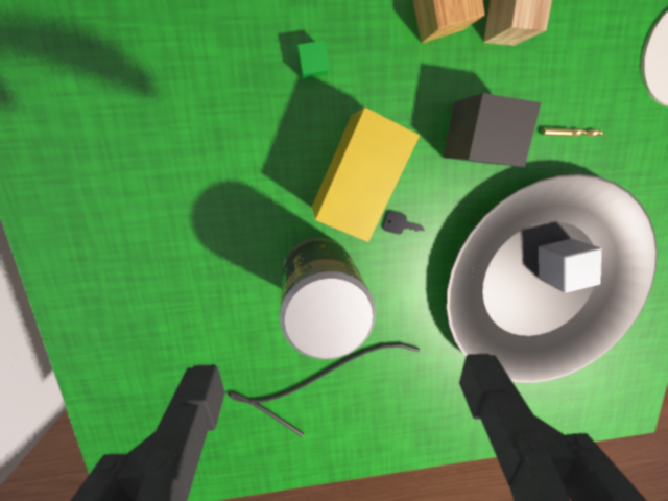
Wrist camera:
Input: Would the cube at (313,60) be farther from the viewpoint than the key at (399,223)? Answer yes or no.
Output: no
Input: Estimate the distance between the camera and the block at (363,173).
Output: 279 millimetres
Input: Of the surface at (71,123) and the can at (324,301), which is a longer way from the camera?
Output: the surface at (71,123)
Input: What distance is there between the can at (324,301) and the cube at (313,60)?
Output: 200 millimetres
